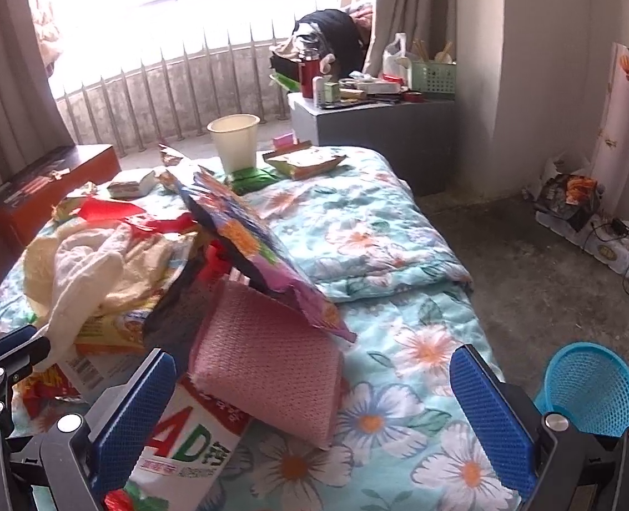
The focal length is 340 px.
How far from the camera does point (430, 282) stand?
12.07 inches

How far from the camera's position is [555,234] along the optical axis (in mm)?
1109

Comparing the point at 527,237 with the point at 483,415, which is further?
the point at 527,237

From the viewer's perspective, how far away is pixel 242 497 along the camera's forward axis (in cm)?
17.6

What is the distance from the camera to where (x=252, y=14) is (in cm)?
181.4

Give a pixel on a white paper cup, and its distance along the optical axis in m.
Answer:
(232, 140), 0.454 m

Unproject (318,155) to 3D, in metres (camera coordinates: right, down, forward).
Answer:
(0.006, -0.154, 0.511)

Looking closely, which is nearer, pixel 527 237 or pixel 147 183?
pixel 147 183

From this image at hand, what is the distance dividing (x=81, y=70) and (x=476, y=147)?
2434 millimetres

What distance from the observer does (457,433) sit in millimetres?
195

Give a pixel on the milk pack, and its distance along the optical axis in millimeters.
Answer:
[180,445], 159 millimeters

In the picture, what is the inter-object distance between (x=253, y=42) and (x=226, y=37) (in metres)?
0.19

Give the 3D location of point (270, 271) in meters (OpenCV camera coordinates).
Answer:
(-0.024, 0.008, 0.184)

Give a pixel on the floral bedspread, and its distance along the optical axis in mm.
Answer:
(368, 235), 360 mm

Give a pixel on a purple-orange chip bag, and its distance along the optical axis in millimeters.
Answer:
(252, 241), 209 millimeters

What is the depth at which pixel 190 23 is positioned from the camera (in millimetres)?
1736

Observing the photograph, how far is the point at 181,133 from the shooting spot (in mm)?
2204

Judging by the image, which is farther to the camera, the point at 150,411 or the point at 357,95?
the point at 357,95

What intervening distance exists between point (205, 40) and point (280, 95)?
673 millimetres

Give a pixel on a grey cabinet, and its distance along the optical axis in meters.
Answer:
(368, 125), 1.090 meters

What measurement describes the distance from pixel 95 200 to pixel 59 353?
0.488 ft

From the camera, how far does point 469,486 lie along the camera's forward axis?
0.16m

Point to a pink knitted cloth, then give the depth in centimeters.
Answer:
[269,368], 19.1 centimeters
